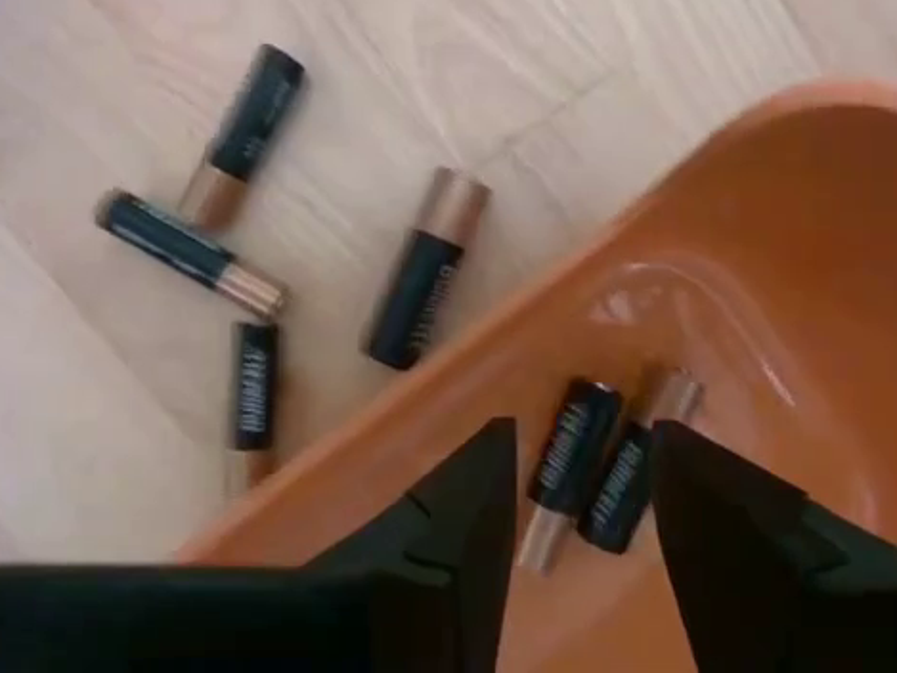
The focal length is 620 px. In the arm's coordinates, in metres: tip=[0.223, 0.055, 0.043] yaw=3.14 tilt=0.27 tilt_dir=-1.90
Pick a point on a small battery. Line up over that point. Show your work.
Small battery: pixel (584, 425)
Going straight down, the gripper lands at: (554, 384)
Error right in the picture ≈ 0.007 m
Error up in the picture ≈ -0.009 m
Picture right, in the arm's axes = (cos(yaw), sin(yaw)) = (cos(3.14), sin(3.14)) = (-1.000, 0.002)
Picture up, in the arm's axes = (-sin(yaw), cos(yaw)) = (-0.002, -1.000)
Move = error right × picture right + error up × picture up = 0.007 × (-1.000, 0.002) + (-0.009) × (-0.002, -1.000) = (-0.007, 0.009) m
Goal = tip + move = (0.223, 0.055) + (-0.007, 0.009) = (0.216, 0.064) m
Length of the move = √((-0.007)² + 0.009²) = 0.011 m
Lined up already (within 0.02 m)? 0.011 < 0.02, so yes
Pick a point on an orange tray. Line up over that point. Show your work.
Orange tray: pixel (762, 278)
Going straight down, the gripper lands at: (554, 384)
Error right in the picture ≈ 0.052 m
Error up in the picture ≈ 0.027 m
Picture right, in the arm's axes = (cos(yaw), sin(yaw)) = (cos(3.14), sin(3.14)) = (-1.000, 0.002)
Picture up, in the arm's axes = (-sin(yaw), cos(yaw)) = (-0.002, -1.000)
Move = error right × picture right + error up × picture up = 0.052 × (-1.000, 0.002) + 0.027 × (-0.002, -1.000) = (-0.052, -0.027) m
Goal = tip + move = (0.223, 0.055) + (-0.052, -0.027) = (0.171, 0.028) m
Length of the move = √((-0.052)² + (-0.027)²) = 0.059 m
Lined up already (within 0.02 m)? 0.059 ≥ 0.02, so no
